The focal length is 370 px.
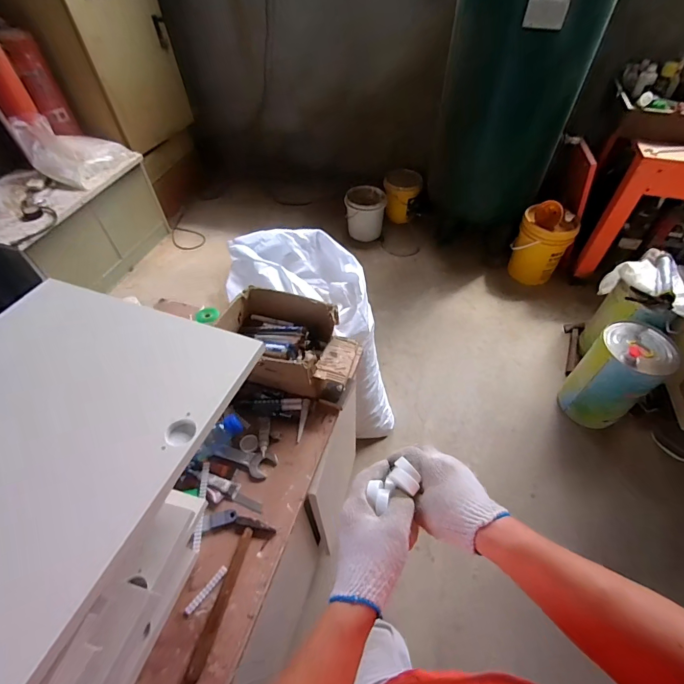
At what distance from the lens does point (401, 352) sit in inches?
75.40

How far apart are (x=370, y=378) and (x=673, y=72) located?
2274 mm

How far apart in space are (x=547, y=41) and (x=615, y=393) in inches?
61.39

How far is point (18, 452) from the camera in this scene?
2.359 ft

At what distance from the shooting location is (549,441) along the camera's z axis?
5.254 ft

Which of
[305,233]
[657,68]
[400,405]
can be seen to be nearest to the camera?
[305,233]

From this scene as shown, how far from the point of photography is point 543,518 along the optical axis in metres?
1.481

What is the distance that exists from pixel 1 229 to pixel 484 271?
2540 mm

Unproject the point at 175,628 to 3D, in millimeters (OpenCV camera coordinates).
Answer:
(-267, 469, 594)

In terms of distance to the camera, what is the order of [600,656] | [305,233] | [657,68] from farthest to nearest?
[657,68] → [305,233] → [600,656]

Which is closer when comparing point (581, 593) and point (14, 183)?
point (581, 593)

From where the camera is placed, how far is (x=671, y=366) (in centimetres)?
132.8

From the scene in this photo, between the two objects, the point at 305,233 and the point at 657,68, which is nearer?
the point at 305,233

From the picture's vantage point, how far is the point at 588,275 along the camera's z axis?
2.218 meters

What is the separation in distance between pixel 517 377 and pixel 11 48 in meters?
2.790

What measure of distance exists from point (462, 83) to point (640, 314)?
141.1cm

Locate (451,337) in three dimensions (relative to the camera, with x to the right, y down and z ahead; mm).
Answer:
(599, -12, 1971)

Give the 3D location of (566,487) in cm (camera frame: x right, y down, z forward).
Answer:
(99.7, 64.8, 152.7)

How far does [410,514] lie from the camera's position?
0.389 meters

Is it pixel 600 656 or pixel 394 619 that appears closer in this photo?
pixel 600 656

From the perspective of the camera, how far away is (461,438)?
1.640 metres

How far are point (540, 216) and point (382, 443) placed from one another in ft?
5.128

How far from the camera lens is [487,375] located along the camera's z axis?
6.037 ft
